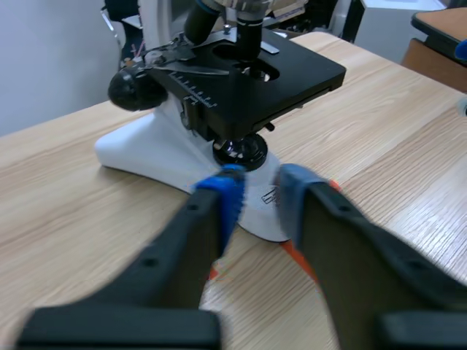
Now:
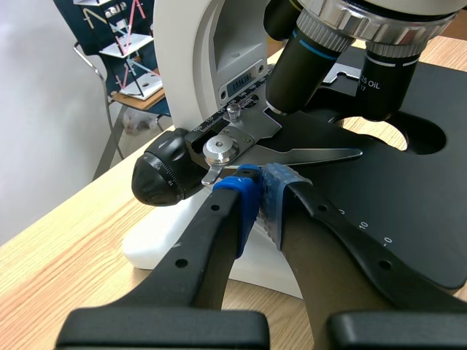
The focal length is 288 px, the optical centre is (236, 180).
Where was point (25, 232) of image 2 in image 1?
[23, 130]
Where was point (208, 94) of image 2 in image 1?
[166, 35]
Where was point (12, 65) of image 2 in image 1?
[41, 12]
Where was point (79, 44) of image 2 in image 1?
[106, 9]
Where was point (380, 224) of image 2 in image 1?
[218, 103]
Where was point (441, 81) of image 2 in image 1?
[300, 56]
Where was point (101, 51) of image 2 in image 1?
[123, 19]
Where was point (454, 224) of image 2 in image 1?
[253, 109]
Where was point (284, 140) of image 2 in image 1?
[194, 64]
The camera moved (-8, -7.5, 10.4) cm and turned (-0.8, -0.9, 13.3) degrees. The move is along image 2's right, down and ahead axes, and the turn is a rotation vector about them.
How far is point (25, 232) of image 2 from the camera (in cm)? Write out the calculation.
Match in image 1: (23, 130)
Lens distortion: small
Without the rotation = (23, 130) rotated by (0.8, 0.9, -13.3) degrees = (23, 176)
Parallax in y = 176 − 232 = -56 px
Pixels from centre = 176 − 180 = -4 px
Depth = (focal length × move down − pixels from centre × move ahead) ÷ parallax = (288 × (-7.5) − (-4) × 10.4) ÷ (-56) = (-2160 − (-41.6)) ÷ (-56) = -2118.4 ÷ (-56) = 37.8 cm
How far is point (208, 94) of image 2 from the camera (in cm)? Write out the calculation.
Match in image 1: (166, 35)
Lens distortion: small
Without the rotation = (166, 35) rotated by (0.8, 0.9, -13.3) degrees = (138, 50)
Parallax in x = 138 − 208 = -70 px
Pixels from centre = 138 − 236 = -98 px
Depth = (focal length × move right − pixels from centre × move ahead) ÷ parallax = (288 × (-8) − (-98) × 10.4) ÷ (-70) = (-2304 − (-1019.2)) ÷ (-70) = -1284.8 ÷ (-70) = 18.4 cm
